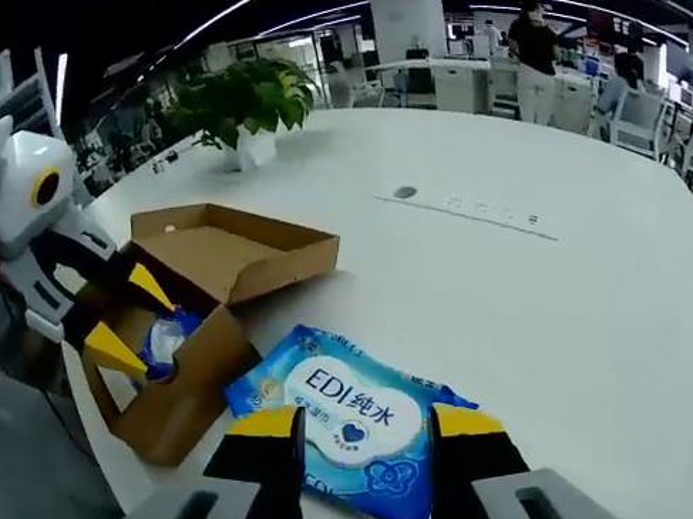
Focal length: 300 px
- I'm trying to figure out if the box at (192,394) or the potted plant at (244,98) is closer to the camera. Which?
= box
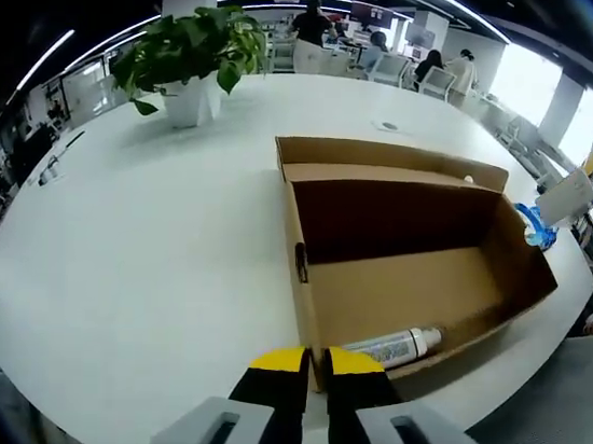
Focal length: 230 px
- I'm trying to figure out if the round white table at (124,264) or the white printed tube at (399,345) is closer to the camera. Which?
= white printed tube
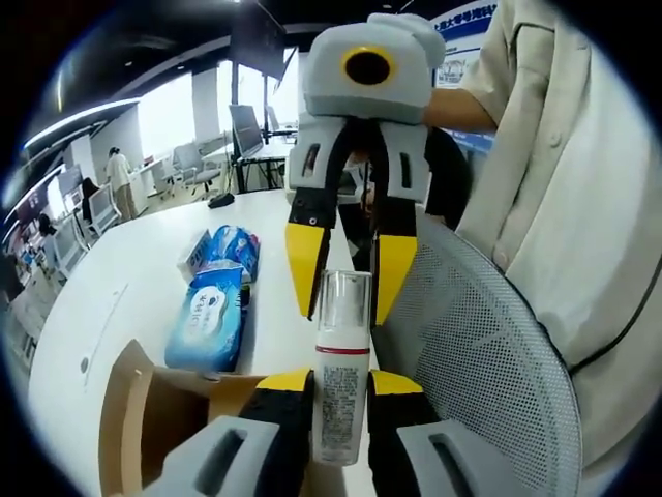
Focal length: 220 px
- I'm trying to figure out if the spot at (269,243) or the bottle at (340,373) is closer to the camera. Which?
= bottle at (340,373)
